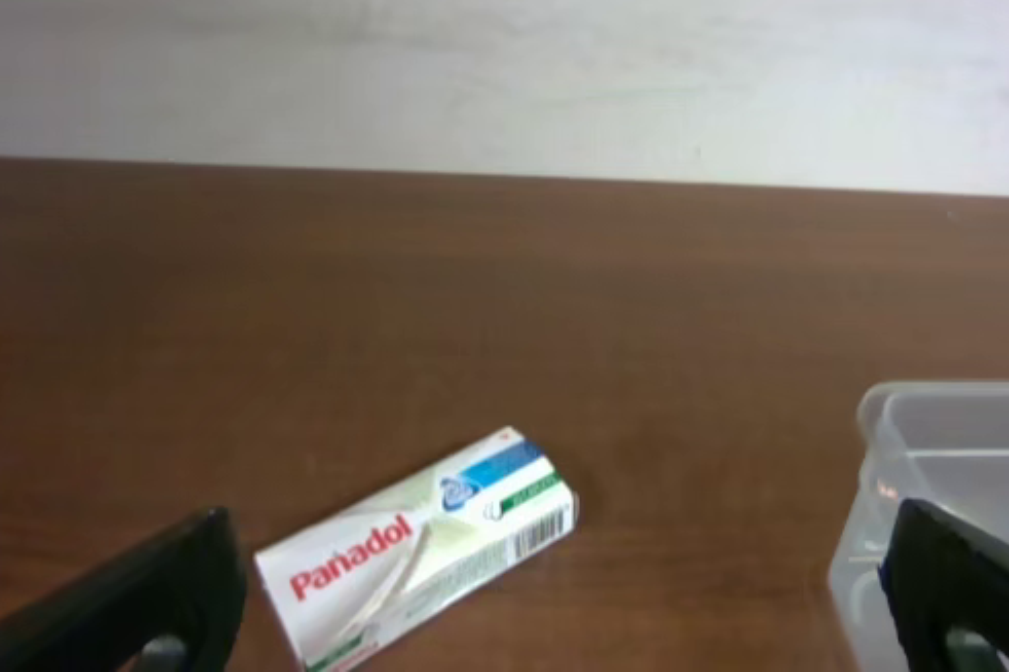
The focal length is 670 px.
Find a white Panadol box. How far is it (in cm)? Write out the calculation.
Position in the image: (375, 568)
Endpoints: (282, 621), (561, 481)
Size in the image = √((561 - 282)² + (621 - 481)²) = 312 px
Real size ≈ 11.8 cm
Depth = focal length × real size / size in the image = 670 × 11.8 / 312 = 25.3 cm
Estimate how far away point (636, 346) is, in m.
0.42
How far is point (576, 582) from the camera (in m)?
0.28
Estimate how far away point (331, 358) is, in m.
0.40
